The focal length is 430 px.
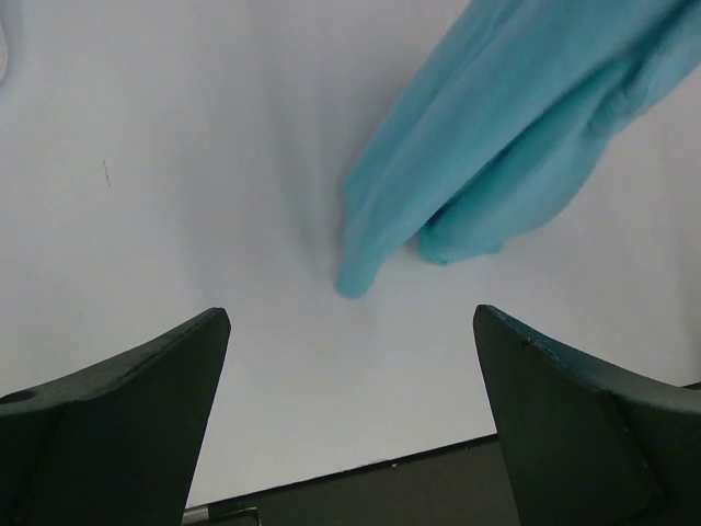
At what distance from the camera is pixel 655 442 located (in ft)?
0.20

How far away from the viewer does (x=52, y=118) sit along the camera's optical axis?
387 mm

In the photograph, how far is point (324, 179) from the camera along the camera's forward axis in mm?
418

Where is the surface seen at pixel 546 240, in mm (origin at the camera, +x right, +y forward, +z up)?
(201, 446, 27)

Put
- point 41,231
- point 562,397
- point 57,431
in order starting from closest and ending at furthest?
1. point 57,431
2. point 562,397
3. point 41,231

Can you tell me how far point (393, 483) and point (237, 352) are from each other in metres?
0.20

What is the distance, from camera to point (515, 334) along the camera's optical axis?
0.378ft

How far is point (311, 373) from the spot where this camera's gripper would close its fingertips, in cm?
27.3

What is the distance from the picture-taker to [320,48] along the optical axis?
425 millimetres

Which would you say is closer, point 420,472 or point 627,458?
point 627,458

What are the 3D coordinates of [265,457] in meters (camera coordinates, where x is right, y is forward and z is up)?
(-0.083, 0.396, -0.178)

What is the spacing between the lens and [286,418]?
40.1 cm

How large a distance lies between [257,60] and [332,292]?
23.7cm

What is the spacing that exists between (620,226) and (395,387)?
298 mm

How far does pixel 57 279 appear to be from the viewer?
380 mm

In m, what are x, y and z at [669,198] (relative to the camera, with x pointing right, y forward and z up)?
(0.349, 0.469, 0.075)

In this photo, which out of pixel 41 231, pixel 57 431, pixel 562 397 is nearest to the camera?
pixel 57 431

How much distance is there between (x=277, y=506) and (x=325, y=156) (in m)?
0.33

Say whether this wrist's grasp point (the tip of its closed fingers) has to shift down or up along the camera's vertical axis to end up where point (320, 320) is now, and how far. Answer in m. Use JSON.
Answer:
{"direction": "down", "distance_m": 0.034}

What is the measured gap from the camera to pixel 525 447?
0.355ft

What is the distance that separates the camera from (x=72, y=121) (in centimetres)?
38.9

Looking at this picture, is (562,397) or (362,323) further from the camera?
(362,323)

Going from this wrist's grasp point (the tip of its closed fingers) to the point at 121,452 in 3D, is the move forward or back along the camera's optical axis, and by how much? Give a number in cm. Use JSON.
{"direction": "back", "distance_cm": 6.7}

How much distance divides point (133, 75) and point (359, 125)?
8.62 inches

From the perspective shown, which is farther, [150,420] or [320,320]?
[320,320]

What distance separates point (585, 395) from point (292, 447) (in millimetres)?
366

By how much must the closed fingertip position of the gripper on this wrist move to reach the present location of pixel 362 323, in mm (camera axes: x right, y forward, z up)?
(9, 266, -38)
